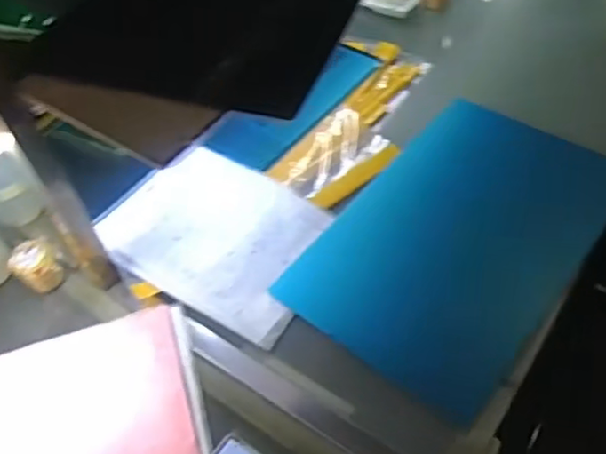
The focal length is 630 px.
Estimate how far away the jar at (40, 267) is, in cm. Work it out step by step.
Opposite edges: (14, 247), (60, 286)
True size ≈ 8.0 cm
Apparent size = sqrt((60 - 14)^2 + (286 - 247)^2) = 60 px
Distance from the camera = focal length * true size / apparent size = 630 * 8.0 / 60 = 84.0 cm
